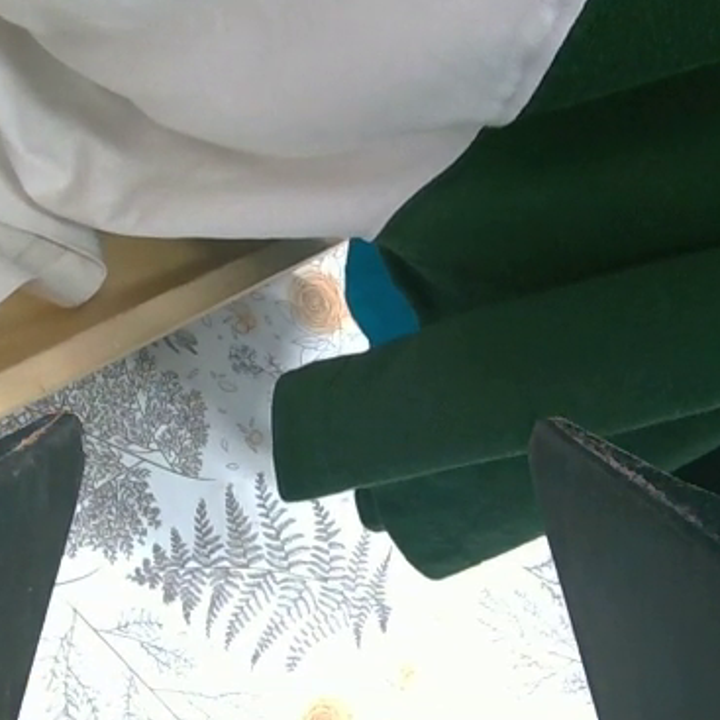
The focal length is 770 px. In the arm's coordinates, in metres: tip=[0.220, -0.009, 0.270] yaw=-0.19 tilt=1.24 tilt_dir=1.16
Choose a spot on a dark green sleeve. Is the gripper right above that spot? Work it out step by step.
Dark green sleeve: pixel (691, 334)
Spot straight below the gripper: (17, 515)
Offset right in the picture ≈ 0.079 m
Offset up in the picture ≈ 0.025 m
Picture right, in the arm's axes = (cos(yaw), sin(yaw)) = (cos(-0.19), sin(-0.19)) = (0.982, -0.189)
Picture up, in the arm's axes = (-sin(yaw), cos(yaw)) = (0.189, 0.982)
Move = offset right × picture right + offset up × picture up = 0.079 × (0.982, -0.189) + 0.025 × (0.189, 0.982) = (0.082, 0.010) m
Target = tip + move = (0.220, -0.009) + (0.082, 0.010) = (0.302, 0.001) m
Length of the move = √(0.082² + 0.010²) = 0.083 m
Lined up (within 0.02 m)? 0.083 ≥ 0.02, so no
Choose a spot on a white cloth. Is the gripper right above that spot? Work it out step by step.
White cloth: pixel (238, 50)
Spot straight below the gripper: (17, 515)
Offset right in the picture ≈ 0.001 m
Offset up in the picture ≈ 0.114 m
Picture right, in the arm's axes = (cos(yaw), sin(yaw)) = (cos(-0.19), sin(-0.19)) = (0.982, -0.189)
Picture up, in the arm's axes = (-sin(yaw), cos(yaw)) = (0.189, 0.982)
Move = offset right × picture right + offset up × picture up = 0.001 × (0.982, -0.189) + 0.114 × (0.189, 0.982) = (0.023, 0.112) m
Target = tip + move = (0.220, -0.009) + (0.023, 0.112) = (0.243, 0.103) m
Length of the move = √(0.023² + 0.112²) = 0.114 m
Lined up (within 0.02 m)? 0.114 ≥ 0.02, so no
